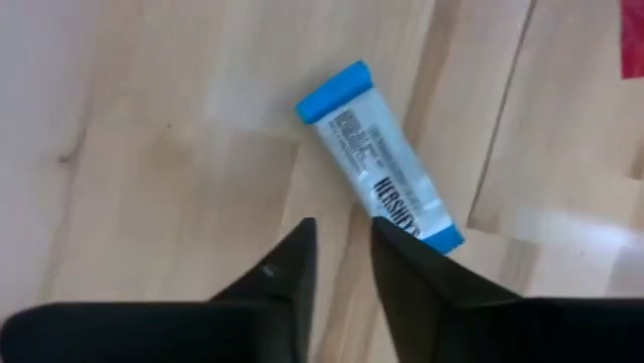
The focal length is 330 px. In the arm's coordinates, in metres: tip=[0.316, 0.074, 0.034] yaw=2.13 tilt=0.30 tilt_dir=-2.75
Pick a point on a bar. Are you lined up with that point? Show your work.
Bar: pixel (379, 168)
Going straight down, the gripper lands at: (338, 214)
Gap right in the picture ≈ 0.016 m
Gap up in the picture ≈ 0.022 m
Picture right, in the arm's axes = (cos(yaw), sin(yaw)) = (cos(2.13), sin(2.13)) = (-0.531, 0.848)
Picture up, in the arm's axes = (-sin(yaw), cos(yaw)) = (-0.848, -0.531)
Move = gap right × picture right + gap up × picture up = 0.016 × (-0.531, 0.848) + 0.022 × (-0.848, -0.531) = (-0.027, 0.002) m
Target = tip + move = (0.316, 0.074) + (-0.027, 0.002) = (0.289, 0.076) m
Distance to move = √((-0.027)² + 0.002²) = 0.027 m
Lined up (within 0.02 m)? 0.027 ≥ 0.02, so no
